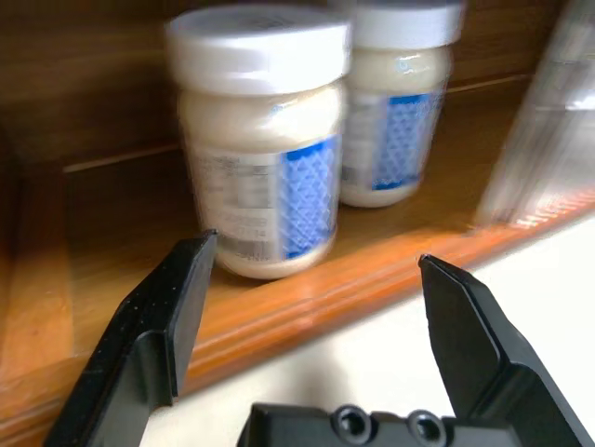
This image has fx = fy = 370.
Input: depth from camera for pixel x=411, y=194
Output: Around 194 mm.
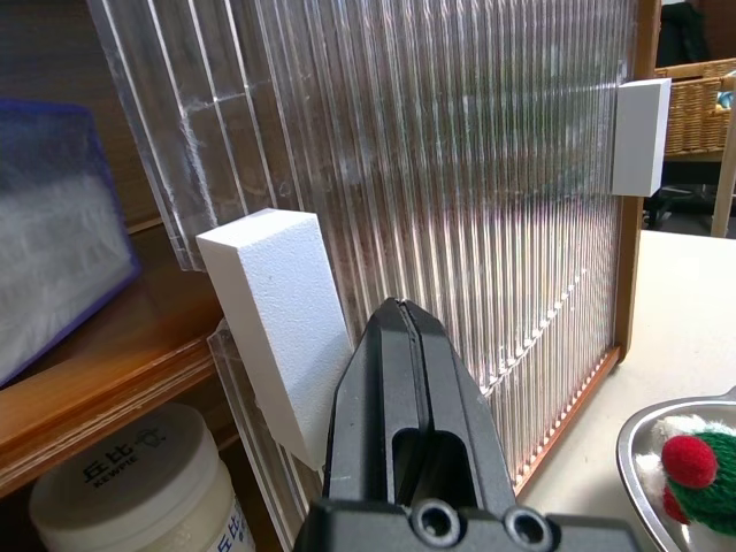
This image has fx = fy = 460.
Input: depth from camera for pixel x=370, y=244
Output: Around 116 mm.
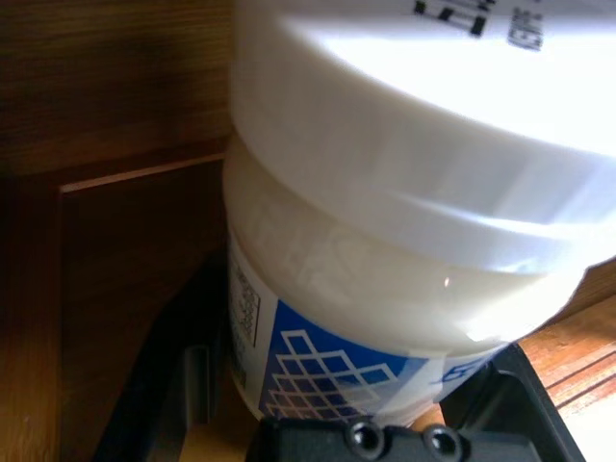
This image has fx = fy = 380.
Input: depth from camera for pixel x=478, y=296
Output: Around 55 mm.
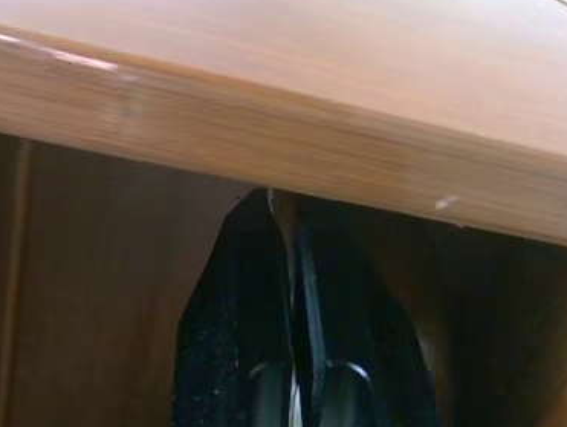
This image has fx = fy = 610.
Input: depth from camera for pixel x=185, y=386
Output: Around 68 mm.
